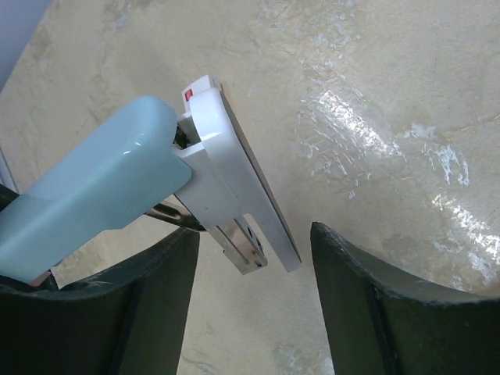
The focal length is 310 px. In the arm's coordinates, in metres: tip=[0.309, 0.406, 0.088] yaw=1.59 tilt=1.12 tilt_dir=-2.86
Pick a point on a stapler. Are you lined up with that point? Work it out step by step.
Stapler: pixel (150, 154)
Where the gripper would land if it went straight down: (253, 229)
Gap right in the image ≈ 0.008 m, ignoring height (the point only appears left of the landing spot because of the viewpoint)
Gap up in the image ≈ 0.017 m
Image right, in the arm's axes = (cos(yaw), sin(yaw)) = (cos(1.59), sin(1.59)) = (-0.019, 1.000)
Image up, in the arm's axes = (-sin(yaw), cos(yaw)) = (-1.000, -0.019)
Move = gap right × image right + gap up × image up = 0.008 × (-0.019, 1.000) + 0.017 × (-1.000, -0.019) = (-0.017, 0.008) m
New position = tip + move = (0.309, 0.406) + (-0.017, 0.008) = (0.292, 0.414) m
Distance to move = √((-0.017)² + 0.008²) = 0.019 m
Lined up (within 0.02 m)? 0.019 < 0.02, so yes
